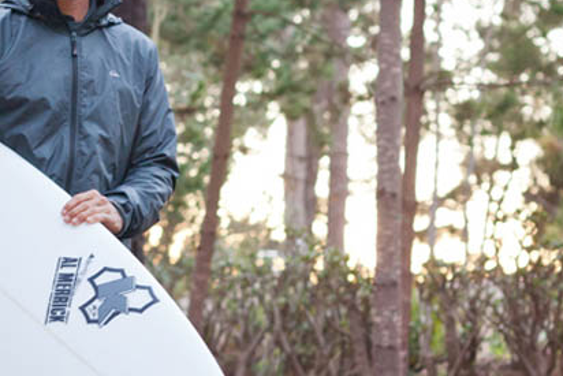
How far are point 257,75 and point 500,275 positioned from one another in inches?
122

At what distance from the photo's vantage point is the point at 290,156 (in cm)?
1762

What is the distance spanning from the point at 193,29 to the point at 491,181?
4.03m

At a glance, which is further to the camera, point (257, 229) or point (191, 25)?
point (257, 229)

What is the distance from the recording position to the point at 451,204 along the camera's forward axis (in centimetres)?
2638

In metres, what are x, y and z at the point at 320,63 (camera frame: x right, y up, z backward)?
(0.32, 1.04, -10.17)

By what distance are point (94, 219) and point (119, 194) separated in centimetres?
12

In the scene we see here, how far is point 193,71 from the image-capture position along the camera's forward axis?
56.7 ft

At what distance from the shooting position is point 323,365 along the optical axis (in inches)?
368

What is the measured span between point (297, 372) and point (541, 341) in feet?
6.30

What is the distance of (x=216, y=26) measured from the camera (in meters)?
10.9

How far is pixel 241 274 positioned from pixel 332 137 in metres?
6.28

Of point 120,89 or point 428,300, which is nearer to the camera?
point 120,89

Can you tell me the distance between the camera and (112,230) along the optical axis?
8.70ft

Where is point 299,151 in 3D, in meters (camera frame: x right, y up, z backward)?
(0.31, 0.62, -20.31)

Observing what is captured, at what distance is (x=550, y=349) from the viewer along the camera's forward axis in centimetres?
853

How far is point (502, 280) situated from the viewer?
837 cm

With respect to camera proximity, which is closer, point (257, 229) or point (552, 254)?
point (552, 254)

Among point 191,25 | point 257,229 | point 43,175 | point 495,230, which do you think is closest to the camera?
point 43,175

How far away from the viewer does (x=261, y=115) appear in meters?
17.8

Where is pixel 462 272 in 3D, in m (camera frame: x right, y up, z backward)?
(1.30, -0.61, -8.58)

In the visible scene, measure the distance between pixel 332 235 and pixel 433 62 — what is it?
31.4ft

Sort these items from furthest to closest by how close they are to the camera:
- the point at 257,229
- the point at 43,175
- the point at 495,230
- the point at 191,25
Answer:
the point at 257,229 → the point at 191,25 → the point at 495,230 → the point at 43,175
